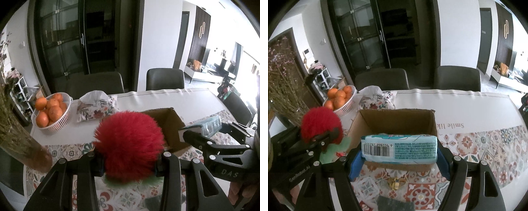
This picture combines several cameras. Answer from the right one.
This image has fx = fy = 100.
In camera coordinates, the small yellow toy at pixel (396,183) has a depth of 25.5 cm.
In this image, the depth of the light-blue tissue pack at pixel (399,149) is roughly 8.4 cm.
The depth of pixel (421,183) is 26.4 cm.
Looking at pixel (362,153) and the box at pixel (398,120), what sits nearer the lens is pixel (362,153).
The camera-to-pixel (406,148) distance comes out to 8.4 cm.
